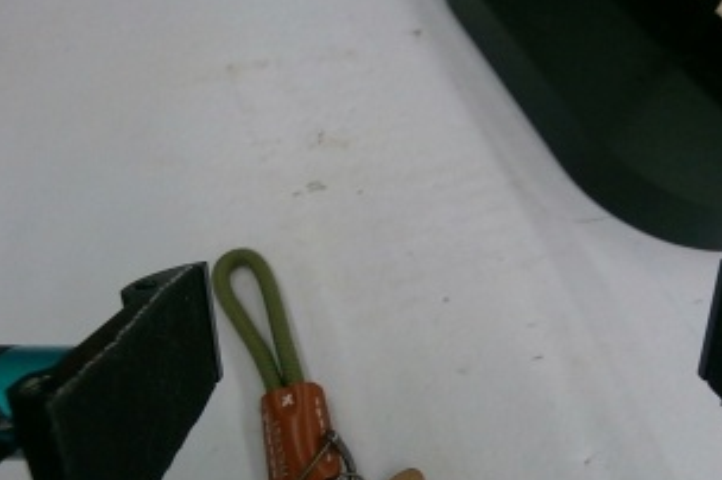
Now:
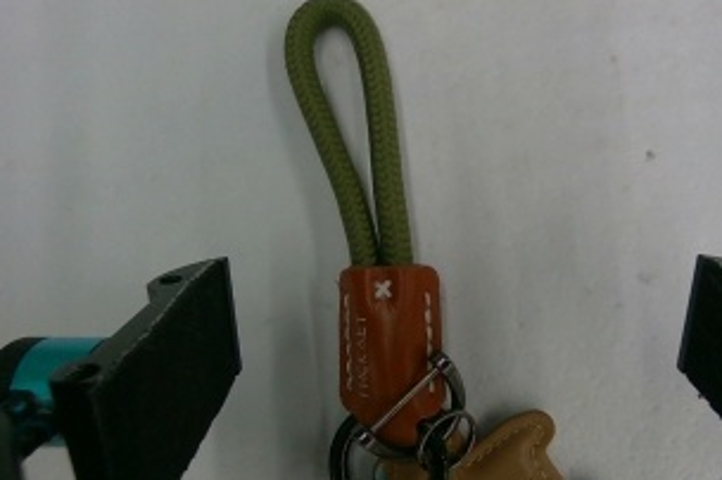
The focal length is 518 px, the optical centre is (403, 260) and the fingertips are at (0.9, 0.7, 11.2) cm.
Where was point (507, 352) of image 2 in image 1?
[382, 436]
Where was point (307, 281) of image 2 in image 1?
[239, 418]
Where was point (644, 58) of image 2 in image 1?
[428, 250]
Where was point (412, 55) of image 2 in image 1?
[290, 273]
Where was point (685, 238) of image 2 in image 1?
[481, 342]
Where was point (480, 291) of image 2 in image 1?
[355, 400]
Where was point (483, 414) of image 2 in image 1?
out of view
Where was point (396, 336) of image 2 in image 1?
[300, 430]
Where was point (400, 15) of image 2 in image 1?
[281, 254]
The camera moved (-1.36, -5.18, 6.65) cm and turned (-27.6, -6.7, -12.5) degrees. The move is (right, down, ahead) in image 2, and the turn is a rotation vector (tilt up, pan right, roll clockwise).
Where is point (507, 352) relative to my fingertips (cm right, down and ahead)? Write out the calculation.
In image 1: (382, 436)
Lens distortion: small
With the camera's turn undone = (382, 436) rotated by (27.6, 6.7, 12.5) degrees = (434, 179)
Parallax in y = 179 - 352 = -173 px
Pixels from centre = 179 - 260 = -81 px
Depth = (focal length · move down - pixels from centre · move ahead) / parallax = (518 · (-5.18) - (-81) · 6.65) / (-173) = (-2683.24 - (-538.65)) / (-173) = -2144.59 / (-173) = 12.4 cm
Right of the camera = (x - centre x) · depth / focal length = (507 - 403) · 12.4 / 518 = 2.5 cm
Down from the camera = (y - centre y) · depth / focal length = (352 - 260) · 12.4 / 518 = 2.2 cm
Offset = (right, down, depth) - fingertips = (2.5, 2.2, 12.4) - (0.9, 0.7, 11.2) = (1.6, 1.5, 1.2) cm
Would closing now pinch that exact spot? no
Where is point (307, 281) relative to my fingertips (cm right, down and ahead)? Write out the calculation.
In image 1: (239, 418)
Lens distortion: small
With the camera's turn undone = (239, 418) rotated by (27.6, 6.7, 12.5) degrees = (304, 132)
Parallax in y = 132 - 281 = -149 px
Pixels from centre = 132 - 260 = -128 px
Depth = (focal length · move down - pixels from centre · move ahead) / parallax = (518 · (-5.18) - (-128) · 6.65) / (-149) = (-2683.24 - (-851.2)) / (-149) = -1832.04 / (-149) = 12.3 cm
Right of the camera = (x - centre x) · depth / focal length = (307 - 403) · 12.3 / 518 = -2.3 cm
Down from the camera = (y - centre y) · depth / focal length = (281 - 260) · 12.3 / 518 = 0.5 cm
Offset = (right, down, depth) - fingertips = (-2.3, 0.5, 12.3) - (0.9, 0.7, 11.2) = (-3.2, -0.2, 1.1) cm
Would closing now pinch that exact spot? maybe
